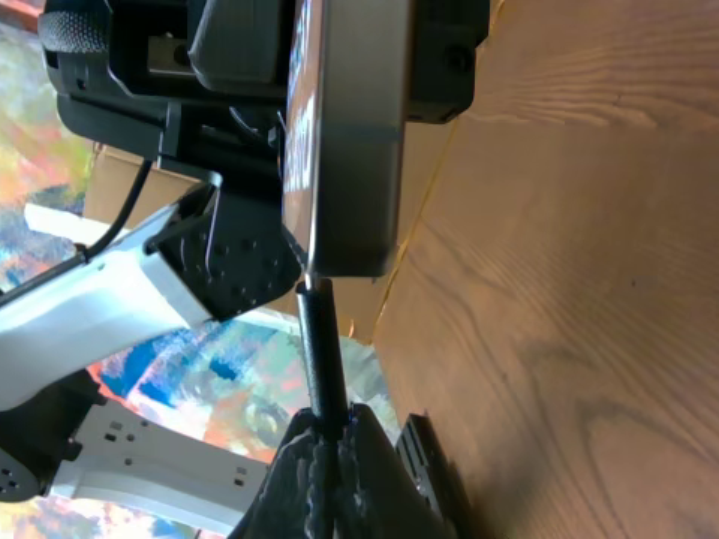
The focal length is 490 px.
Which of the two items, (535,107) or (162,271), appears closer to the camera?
(162,271)

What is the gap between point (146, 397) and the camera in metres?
0.981

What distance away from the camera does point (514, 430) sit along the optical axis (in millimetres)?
449

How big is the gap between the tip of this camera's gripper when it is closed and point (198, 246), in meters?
0.169

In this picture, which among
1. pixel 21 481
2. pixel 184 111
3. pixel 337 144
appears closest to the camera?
pixel 337 144

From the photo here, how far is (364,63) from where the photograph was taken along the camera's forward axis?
0.063 metres

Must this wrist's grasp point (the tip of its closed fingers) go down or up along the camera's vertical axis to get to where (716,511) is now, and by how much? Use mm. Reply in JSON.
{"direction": "down", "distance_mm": 90}

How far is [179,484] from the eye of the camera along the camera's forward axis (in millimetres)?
367

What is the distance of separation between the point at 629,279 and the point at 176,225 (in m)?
0.320

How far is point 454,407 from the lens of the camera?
57.0 centimetres

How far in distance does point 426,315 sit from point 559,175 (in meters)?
0.310

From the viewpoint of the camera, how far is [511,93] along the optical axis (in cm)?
68.3

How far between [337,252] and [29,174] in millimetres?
972

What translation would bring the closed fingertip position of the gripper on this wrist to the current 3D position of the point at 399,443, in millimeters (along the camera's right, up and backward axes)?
(58, -193, -545)

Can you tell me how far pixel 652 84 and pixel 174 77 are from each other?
405 millimetres

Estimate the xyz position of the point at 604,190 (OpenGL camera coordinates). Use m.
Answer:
(0.207, 0.067, -0.429)

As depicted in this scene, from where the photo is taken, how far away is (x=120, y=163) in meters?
0.811

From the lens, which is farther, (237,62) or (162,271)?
(162,271)

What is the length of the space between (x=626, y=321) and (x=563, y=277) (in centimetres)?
9.1

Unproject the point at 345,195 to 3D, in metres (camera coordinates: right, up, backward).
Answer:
(-0.002, 0.010, -0.065)

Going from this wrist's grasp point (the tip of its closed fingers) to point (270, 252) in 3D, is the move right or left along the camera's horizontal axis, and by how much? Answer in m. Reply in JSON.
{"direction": "left", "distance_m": 0.036}

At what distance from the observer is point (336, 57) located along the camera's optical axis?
63mm

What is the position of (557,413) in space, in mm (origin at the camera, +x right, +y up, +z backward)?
(157, -115, -401)

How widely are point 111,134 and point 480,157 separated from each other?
1.968ft

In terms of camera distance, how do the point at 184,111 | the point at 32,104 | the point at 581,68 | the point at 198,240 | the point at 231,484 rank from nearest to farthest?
1. the point at 184,111
2. the point at 198,240
3. the point at 231,484
4. the point at 581,68
5. the point at 32,104

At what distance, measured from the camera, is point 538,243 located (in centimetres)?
50.6

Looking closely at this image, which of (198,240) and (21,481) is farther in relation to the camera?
(21,481)
